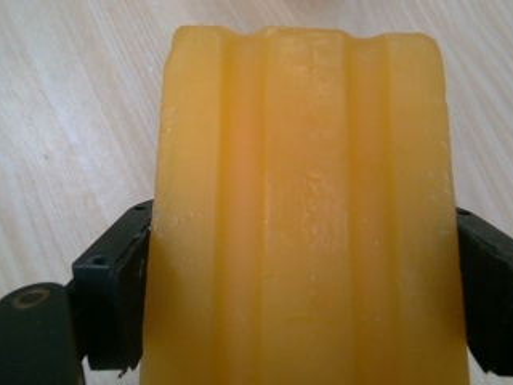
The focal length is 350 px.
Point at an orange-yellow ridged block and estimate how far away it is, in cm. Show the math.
Position in the image: (305, 294)
Edge pixels: (154, 206), (452, 206)
Apparent size = 452 - 154 = 298 px
Actual size ≈ 6.6 cm
Depth = focal length × actual size / apparent size = 350 × 6.6 / 298 = 7.8 cm
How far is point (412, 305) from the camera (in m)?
0.07
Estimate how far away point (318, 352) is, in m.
0.07
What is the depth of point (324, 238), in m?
0.07
